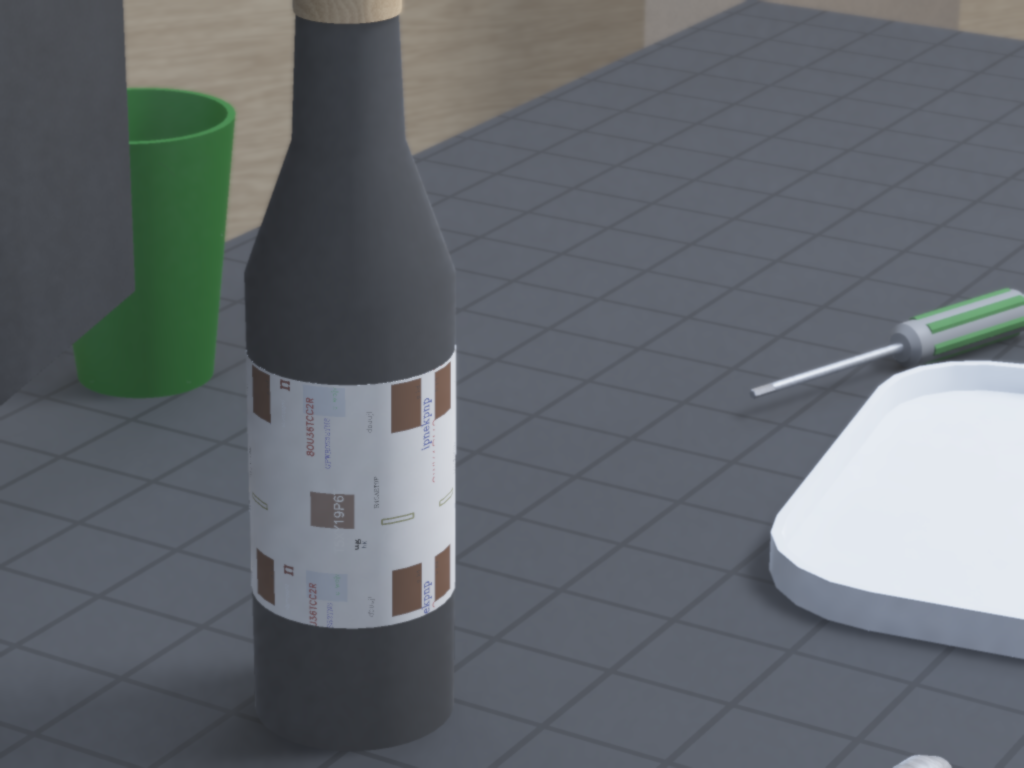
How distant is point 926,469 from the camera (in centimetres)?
103.3

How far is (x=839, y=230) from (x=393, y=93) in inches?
20.85

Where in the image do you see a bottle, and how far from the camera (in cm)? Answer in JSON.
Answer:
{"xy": [351, 406], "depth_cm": 80.3}

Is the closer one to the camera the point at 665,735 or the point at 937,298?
the point at 665,735

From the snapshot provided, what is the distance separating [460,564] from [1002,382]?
10.03 inches

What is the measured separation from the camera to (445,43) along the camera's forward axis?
3600 mm

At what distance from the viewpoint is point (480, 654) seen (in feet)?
2.96

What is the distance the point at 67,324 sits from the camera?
86.4 cm

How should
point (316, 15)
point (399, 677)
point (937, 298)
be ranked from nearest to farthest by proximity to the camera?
point (316, 15) → point (399, 677) → point (937, 298)

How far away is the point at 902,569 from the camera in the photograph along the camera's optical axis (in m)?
0.95

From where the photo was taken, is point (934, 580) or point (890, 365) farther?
point (890, 365)

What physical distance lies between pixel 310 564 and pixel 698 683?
0.14 metres

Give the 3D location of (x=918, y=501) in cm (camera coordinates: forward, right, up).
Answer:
(100.7, 14.2, -4.1)

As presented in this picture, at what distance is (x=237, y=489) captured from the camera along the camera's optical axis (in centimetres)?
101.8

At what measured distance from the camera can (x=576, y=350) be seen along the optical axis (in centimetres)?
114.8

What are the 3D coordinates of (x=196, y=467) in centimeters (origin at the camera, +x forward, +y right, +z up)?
(103.6, -11.3, -3.0)

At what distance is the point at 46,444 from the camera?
1054 mm

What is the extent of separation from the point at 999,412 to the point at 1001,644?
0.20 meters
